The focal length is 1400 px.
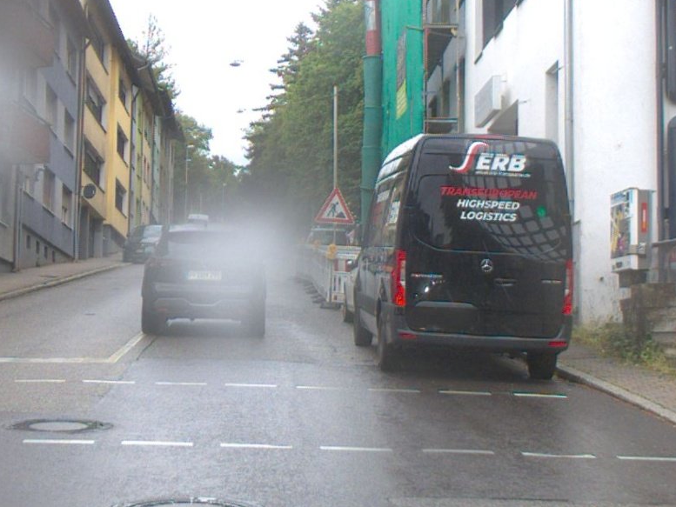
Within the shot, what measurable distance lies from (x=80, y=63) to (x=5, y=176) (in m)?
17.9

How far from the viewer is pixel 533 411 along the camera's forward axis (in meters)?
12.7

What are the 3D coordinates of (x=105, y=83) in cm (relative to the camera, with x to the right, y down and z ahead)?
(-1099, -769, 6577)

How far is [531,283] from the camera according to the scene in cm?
1527

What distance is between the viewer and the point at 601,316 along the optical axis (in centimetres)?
2045

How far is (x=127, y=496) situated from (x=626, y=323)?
1123 cm

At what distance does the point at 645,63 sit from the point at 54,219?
3311 centimetres

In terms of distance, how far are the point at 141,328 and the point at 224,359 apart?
328 cm

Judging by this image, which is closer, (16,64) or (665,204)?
(665,204)

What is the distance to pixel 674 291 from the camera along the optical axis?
56.4 ft

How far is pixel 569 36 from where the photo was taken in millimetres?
21301

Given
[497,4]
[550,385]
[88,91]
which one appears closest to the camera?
[550,385]

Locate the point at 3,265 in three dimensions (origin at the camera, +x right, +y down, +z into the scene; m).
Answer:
(-9.71, 0.36, 40.21)

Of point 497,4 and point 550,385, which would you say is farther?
point 497,4

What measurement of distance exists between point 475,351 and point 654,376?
1891mm

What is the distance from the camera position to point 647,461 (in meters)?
9.75

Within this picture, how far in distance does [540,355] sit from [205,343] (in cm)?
533

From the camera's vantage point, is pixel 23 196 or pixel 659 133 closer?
pixel 659 133

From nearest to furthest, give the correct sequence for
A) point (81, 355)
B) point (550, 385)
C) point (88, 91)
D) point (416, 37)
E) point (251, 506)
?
1. point (251, 506)
2. point (550, 385)
3. point (81, 355)
4. point (416, 37)
5. point (88, 91)

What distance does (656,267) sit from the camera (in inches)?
750

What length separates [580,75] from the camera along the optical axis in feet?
68.3

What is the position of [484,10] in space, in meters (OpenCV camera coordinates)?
(3.10, -4.93, 30.27)

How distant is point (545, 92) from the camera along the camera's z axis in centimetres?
2322
